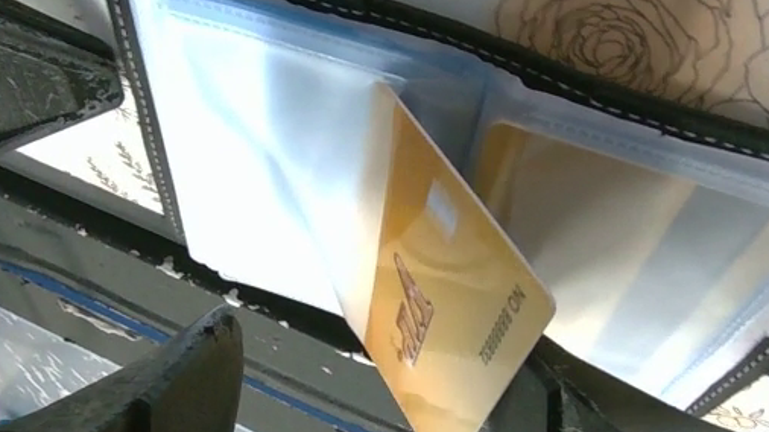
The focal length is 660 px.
Q1. If this photo were flipped top-to-bottom, on which side of centre would the card holder at (704, 230) be: left or right?
A1. right

Q2. Suppose the card holder at (704, 230) gets bumped leftward in the photo. Does that move it toward the centre?
A2. yes

